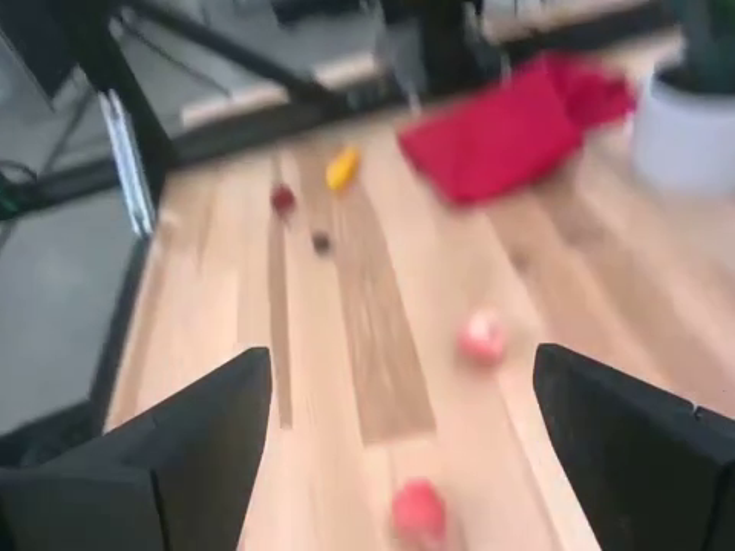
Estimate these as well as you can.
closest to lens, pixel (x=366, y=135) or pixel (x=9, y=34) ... pixel (x=366, y=135)
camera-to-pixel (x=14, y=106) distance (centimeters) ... 333.2
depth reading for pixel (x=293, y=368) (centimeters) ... 35.8
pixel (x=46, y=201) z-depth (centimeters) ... 60.7
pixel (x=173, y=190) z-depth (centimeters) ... 57.5
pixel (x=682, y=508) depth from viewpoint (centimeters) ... 6.6
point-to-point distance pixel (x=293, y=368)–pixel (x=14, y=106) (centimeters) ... 399.9
